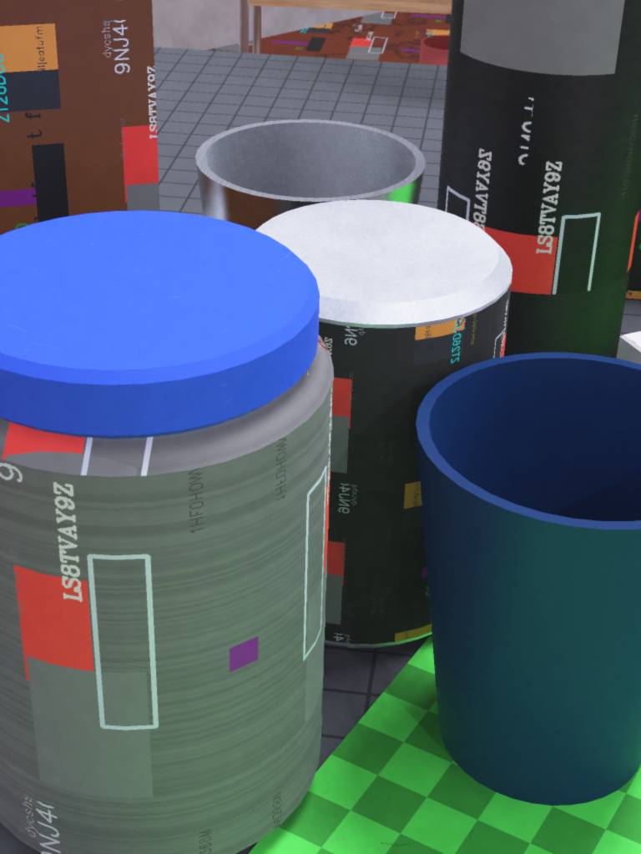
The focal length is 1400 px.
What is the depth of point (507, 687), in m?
0.33
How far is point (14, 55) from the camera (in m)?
0.34
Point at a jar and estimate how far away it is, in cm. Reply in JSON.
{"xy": [159, 533], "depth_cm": 27.3}
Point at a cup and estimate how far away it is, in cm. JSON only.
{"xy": [535, 574], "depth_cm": 30.4}
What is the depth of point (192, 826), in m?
0.32
